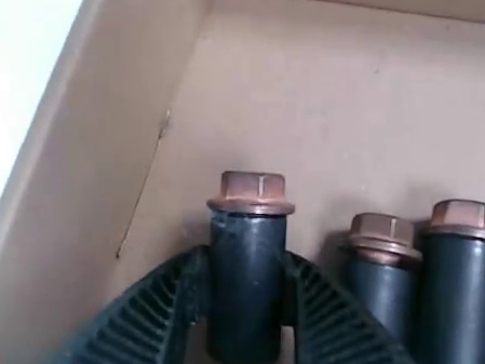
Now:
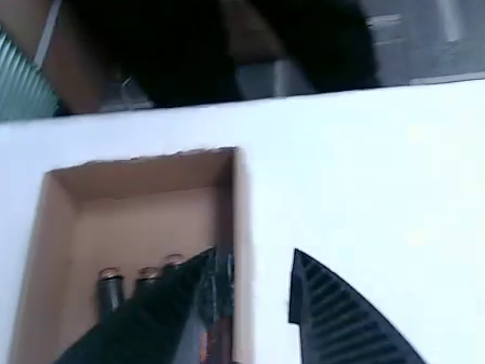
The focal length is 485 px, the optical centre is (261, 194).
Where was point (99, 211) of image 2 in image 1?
[259, 23]
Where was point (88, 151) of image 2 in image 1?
out of view
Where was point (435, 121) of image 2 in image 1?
out of view
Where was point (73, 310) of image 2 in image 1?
[148, 254]
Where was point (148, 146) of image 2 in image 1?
out of view
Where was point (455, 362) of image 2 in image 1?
out of view
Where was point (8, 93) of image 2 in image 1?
out of view
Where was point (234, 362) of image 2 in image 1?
out of view
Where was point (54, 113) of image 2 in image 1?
out of view
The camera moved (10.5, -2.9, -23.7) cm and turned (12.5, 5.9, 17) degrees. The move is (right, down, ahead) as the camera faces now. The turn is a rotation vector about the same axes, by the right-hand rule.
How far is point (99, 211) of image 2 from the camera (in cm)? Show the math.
Same point in image 1: (259, 23)
Lens distortion: small
Corrected for the turn = (259, 23) rotated by (-12.5, -5.9, -17) degrees = (178, 147)
Disparity in x = 178 − 99 = 79 px
Pixels from centre = 178 − 261 = -83 px
Depth = (focal length × move right − pixels from centre × move ahead) ÷ disparity = (485 × 10.5 − (-83) × (-23.7)) ÷ 79 = (5092.5 − 1967.1) ÷ 79 = 3125.4 ÷ 79 = 39.6 cm
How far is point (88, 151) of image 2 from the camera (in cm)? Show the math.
Same point in image 1: out of view, so can't triangulate
Estimated depth ≈ 43.2 cm
